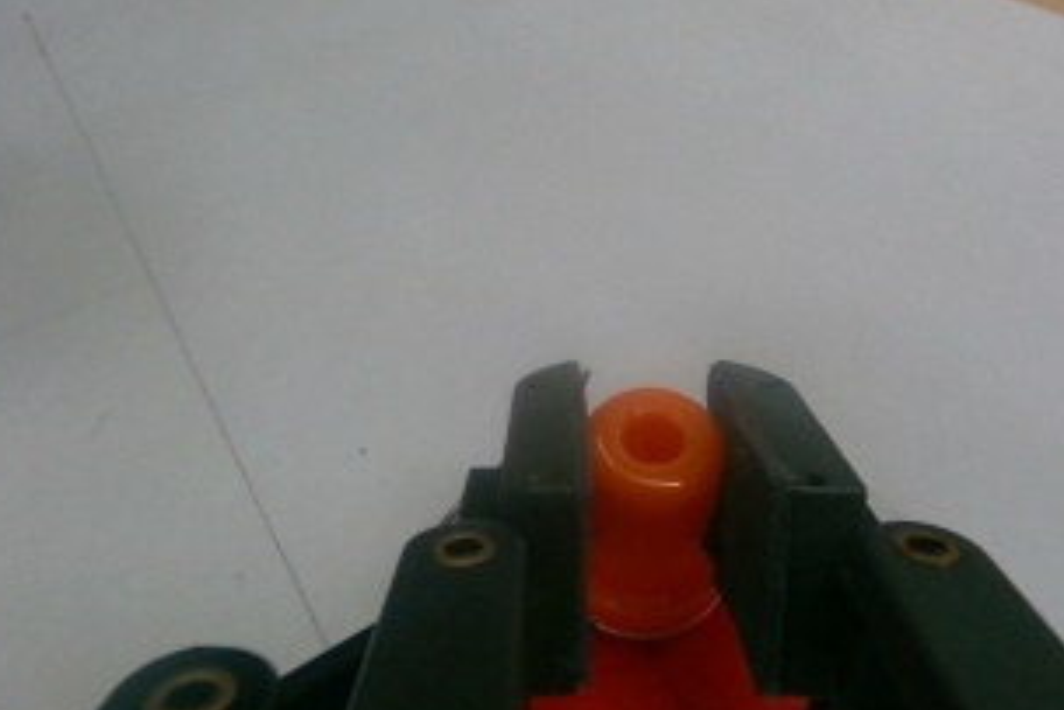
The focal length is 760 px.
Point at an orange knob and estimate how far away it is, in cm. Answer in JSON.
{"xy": [656, 438], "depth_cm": 9.6}
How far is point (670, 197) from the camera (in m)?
0.201
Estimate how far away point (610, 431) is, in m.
0.094
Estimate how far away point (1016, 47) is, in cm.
24.9
